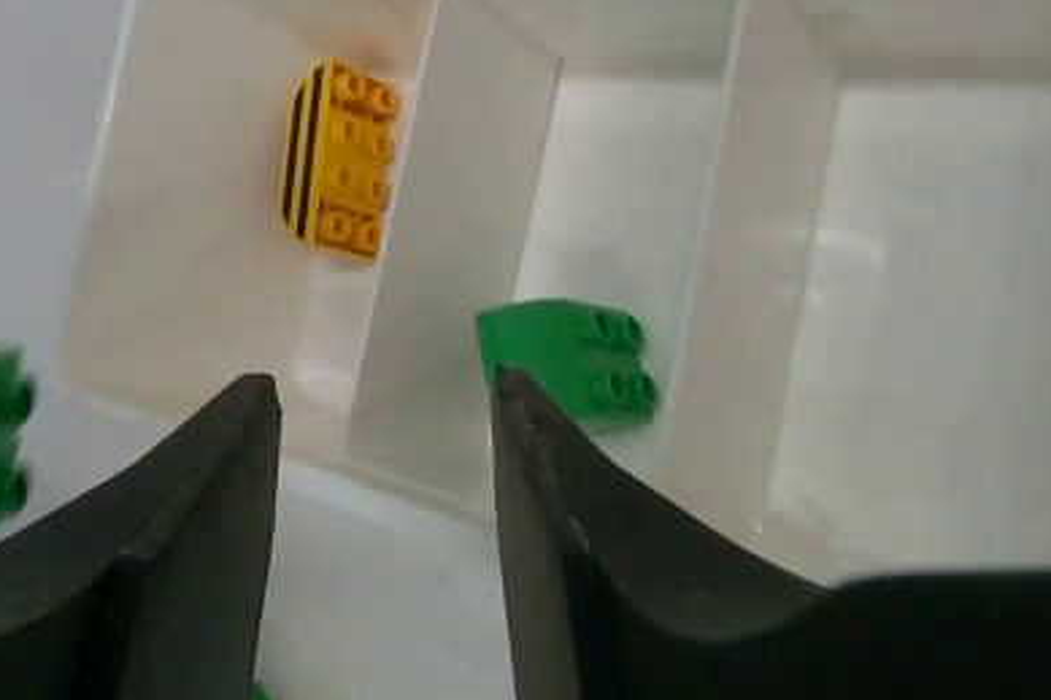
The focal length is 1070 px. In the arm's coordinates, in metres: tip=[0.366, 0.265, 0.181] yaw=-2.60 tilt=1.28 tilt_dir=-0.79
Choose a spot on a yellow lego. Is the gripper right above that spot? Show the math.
Yellow lego: at (336, 195)
Spot straight below the gripper: (717, 468)
Error right in the image ≈ -0.128 m
Error up in the image ≈ 0.100 m
Image right, in the arm's axes = (cos(yaw), sin(yaw)) = (cos(-2.60), sin(-2.60)) = (-0.857, -0.516)
Image up, in the arm's axes = (-sin(yaw), cos(yaw)) = (0.516, -0.857)
Move = error right × image right + error up × image up = -0.128 × (-0.857, -0.516) + 0.100 × (0.516, -0.857) = (0.161, -0.020) m
Target = tip + move = (0.366, 0.265) + (0.161, -0.020) = (0.527, 0.245) m
Distance to move = √(0.161² + (-0.020)²) = 0.162 m
Lined up (within 0.02 m)? 0.162 ≥ 0.02, so no
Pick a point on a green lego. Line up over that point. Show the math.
Green lego: at (582, 347)
Spot straight below the gripper: (717, 468)
Error right in the image ≈ -0.038 m
Error up in the image ≈ 0.034 m
Image right, in the arm's axes = (cos(yaw), sin(yaw)) = (cos(-2.60), sin(-2.60)) = (-0.857, -0.516)
Image up, in the arm's axes = (-sin(yaw), cos(yaw)) = (0.516, -0.857)
Move = error right × image right + error up × image up = -0.038 × (-0.857, -0.516) + 0.034 × (0.516, -0.857) = (0.050, -0.010) m
Target = tip + move = (0.366, 0.265) + (0.050, -0.010) = (0.416, 0.255) m
Distance to move = √(0.050² + (-0.010)²) = 0.051 m
Already lined up (within 0.02 m)? 0.051 ≥ 0.02, so no
